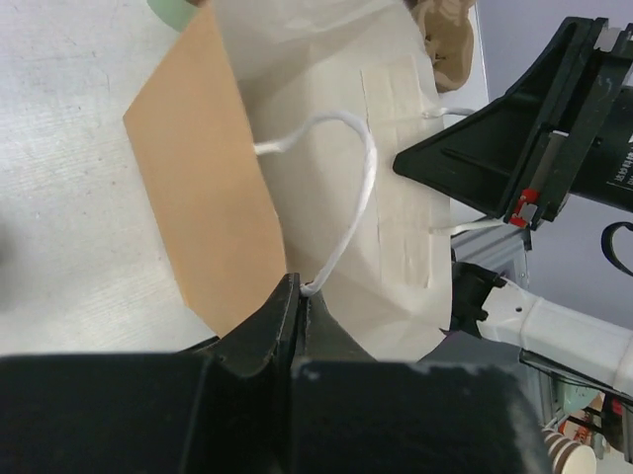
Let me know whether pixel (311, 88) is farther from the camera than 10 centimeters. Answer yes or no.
Yes
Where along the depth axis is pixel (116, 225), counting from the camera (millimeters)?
Roughly 389 millimeters
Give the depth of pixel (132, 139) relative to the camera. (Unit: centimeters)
Roughly 37.2 centimeters
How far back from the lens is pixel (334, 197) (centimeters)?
Roughly 29.1 centimeters
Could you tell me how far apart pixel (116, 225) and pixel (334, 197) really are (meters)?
Roughly 0.236 meters
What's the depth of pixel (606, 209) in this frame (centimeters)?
Roughly 61.0 centimeters
